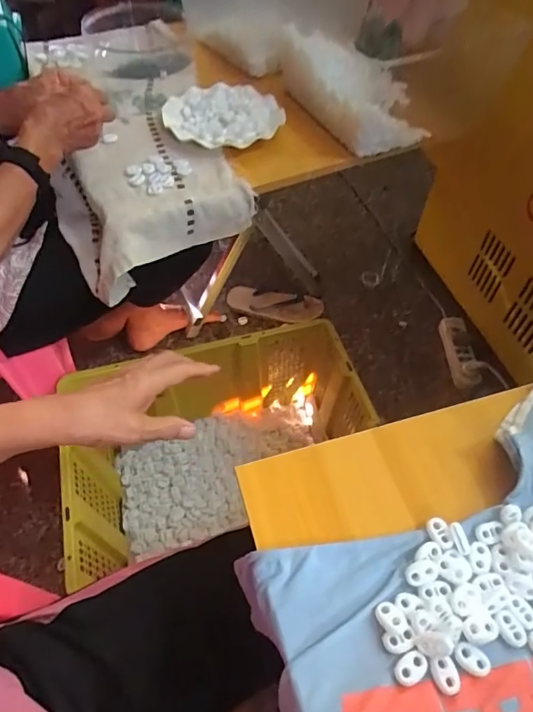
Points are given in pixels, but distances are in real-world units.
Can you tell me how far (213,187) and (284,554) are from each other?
50.1cm

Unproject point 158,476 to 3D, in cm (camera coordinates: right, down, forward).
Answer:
(-20.3, 22.6, 90.0)

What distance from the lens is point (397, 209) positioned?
1503 millimetres

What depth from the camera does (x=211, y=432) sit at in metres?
0.933

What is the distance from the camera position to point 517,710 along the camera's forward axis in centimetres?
29.4

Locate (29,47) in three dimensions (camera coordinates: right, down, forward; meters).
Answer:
(-0.440, -0.572, 0.889)

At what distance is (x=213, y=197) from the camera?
666 millimetres

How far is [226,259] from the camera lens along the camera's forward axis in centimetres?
99.6

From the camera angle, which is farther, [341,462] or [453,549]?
[341,462]

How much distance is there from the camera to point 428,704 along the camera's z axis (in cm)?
29.5

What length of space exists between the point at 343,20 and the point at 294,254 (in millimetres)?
486

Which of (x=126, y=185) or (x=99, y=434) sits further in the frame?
(x=126, y=185)

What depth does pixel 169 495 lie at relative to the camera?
875 mm

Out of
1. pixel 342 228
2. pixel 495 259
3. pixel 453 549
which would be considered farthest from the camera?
pixel 342 228

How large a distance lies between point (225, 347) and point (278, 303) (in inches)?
14.12

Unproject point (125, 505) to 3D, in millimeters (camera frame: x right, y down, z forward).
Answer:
(-258, 273, 874)

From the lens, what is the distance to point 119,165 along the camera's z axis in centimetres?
69.7

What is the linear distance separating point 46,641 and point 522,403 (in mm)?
457

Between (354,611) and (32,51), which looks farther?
(32,51)

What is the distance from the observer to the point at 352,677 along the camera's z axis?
30.4cm

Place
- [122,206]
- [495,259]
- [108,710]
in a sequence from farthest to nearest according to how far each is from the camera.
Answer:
[495,259]
[122,206]
[108,710]

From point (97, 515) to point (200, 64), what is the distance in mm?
858

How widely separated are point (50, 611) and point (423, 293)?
1137mm
